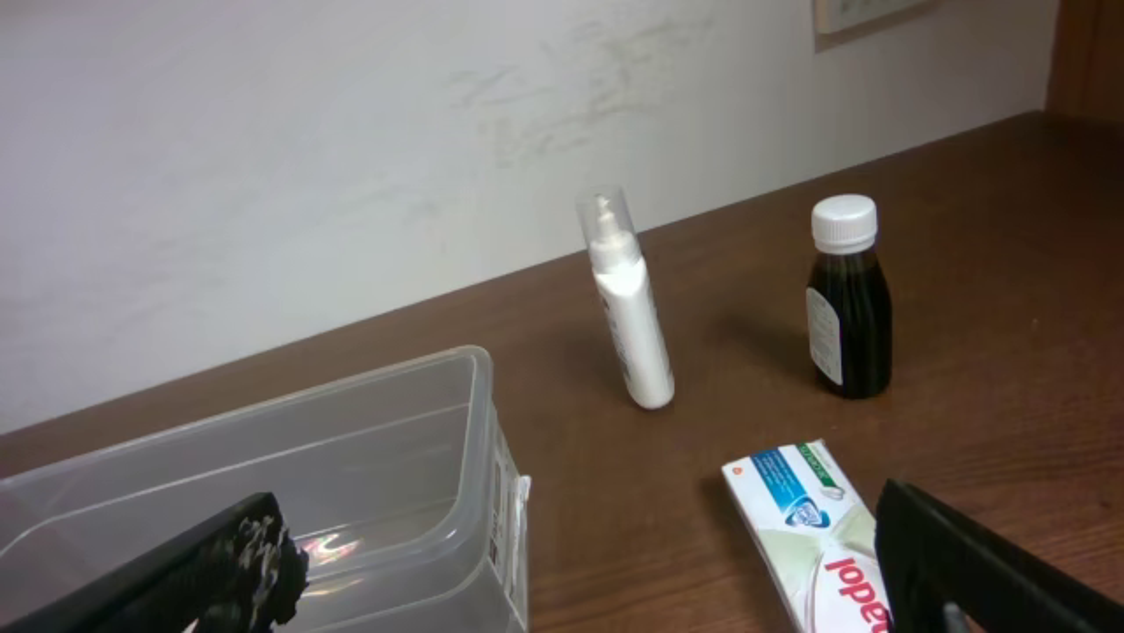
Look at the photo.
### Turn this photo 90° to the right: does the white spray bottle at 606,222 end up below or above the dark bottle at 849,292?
above

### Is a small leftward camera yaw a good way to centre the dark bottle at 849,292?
no

